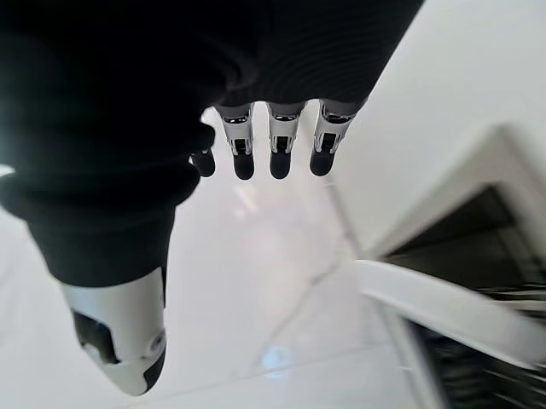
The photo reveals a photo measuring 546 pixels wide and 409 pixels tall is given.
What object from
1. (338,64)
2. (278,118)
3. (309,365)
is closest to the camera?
(338,64)

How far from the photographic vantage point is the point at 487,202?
0.712 ft

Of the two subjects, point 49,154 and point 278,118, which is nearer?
point 49,154

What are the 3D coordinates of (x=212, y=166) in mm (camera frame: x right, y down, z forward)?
(-32, -34, 178)

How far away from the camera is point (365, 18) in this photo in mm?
61

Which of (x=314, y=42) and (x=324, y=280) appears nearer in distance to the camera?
(x=314, y=42)

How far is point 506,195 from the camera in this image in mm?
197

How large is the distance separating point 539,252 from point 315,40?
228mm

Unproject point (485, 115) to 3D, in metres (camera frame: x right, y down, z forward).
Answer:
(0.161, -0.074, 0.193)

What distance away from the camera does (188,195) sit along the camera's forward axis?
0.071 m

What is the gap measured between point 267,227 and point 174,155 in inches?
25.62

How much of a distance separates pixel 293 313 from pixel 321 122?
22.87 inches

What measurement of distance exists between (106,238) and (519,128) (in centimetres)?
23.5

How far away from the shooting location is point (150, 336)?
0.083 metres

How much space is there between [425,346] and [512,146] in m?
0.386

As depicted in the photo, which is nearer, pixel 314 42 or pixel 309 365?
pixel 314 42

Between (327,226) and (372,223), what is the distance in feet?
0.606

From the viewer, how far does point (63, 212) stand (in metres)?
0.057

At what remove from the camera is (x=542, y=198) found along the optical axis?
169 millimetres

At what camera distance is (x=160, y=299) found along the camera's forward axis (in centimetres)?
8.3

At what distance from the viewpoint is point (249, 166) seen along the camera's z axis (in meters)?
0.188

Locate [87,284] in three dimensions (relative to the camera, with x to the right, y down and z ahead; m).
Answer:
(-0.043, 0.017, 0.067)

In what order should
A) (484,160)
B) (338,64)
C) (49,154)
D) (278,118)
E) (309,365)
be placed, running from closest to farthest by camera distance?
(49,154) < (338,64) < (278,118) < (484,160) < (309,365)
